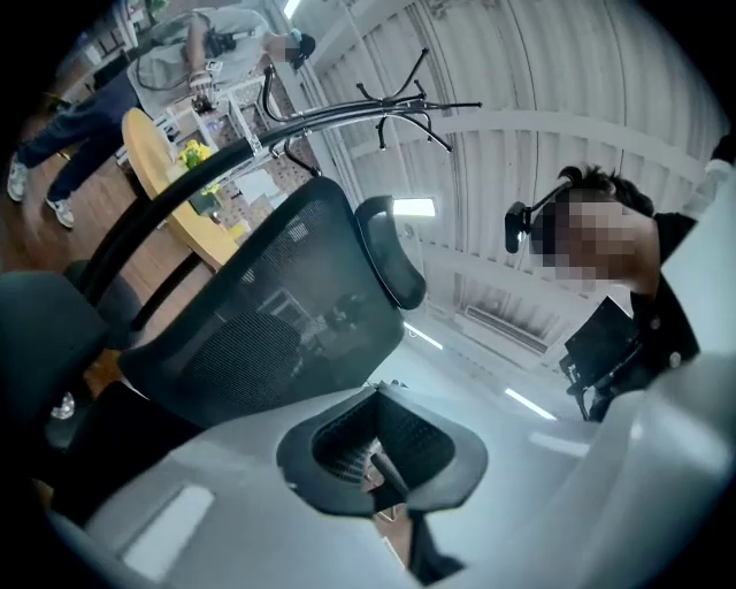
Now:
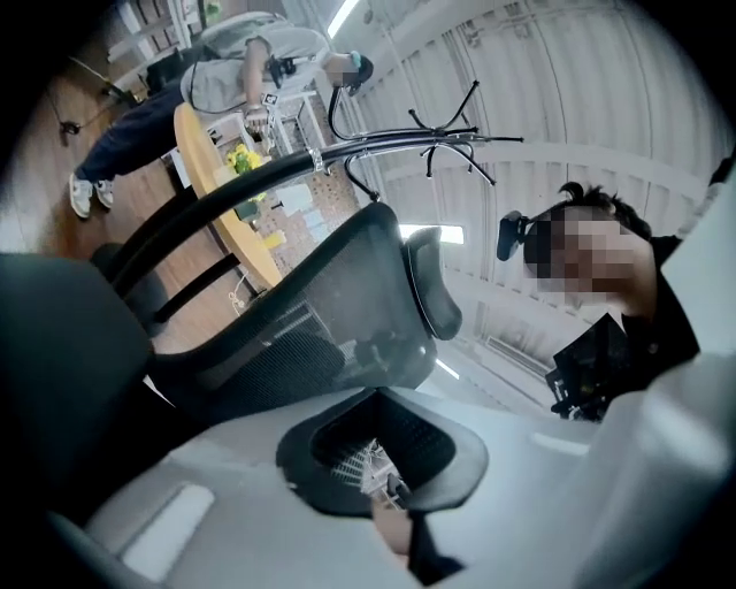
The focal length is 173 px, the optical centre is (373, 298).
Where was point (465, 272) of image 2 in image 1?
[440, 244]
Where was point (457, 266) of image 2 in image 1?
[431, 239]
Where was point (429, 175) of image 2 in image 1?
[385, 147]
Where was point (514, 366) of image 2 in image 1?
[494, 332]
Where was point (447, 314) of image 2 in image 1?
[410, 283]
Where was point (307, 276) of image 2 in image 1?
[253, 257]
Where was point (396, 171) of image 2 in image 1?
[362, 147]
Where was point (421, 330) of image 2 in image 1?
[384, 301]
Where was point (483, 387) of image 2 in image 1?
[467, 355]
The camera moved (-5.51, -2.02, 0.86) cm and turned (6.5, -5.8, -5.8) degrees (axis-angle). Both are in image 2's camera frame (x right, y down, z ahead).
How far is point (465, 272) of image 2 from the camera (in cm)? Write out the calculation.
Same point in image 1: (440, 244)
Lens distortion: small
Corrected for the turn = (440, 244) rotated by (-6.5, 5.8, 5.8) degrees = (463, 271)
Shift in x = 463 − 465 = -2 px, too small to triangulate
Estimated depth ≈ 238.9 cm
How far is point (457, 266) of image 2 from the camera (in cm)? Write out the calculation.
Same point in image 1: (431, 239)
Lens distortion: small
Corrected for the turn = (431, 239) rotated by (-6.5, 5.8, 5.8) degrees = (454, 265)
Shift in x = 454 − 457 = -3 px, too small to triangulate
Estimated depth ≈ 246.8 cm
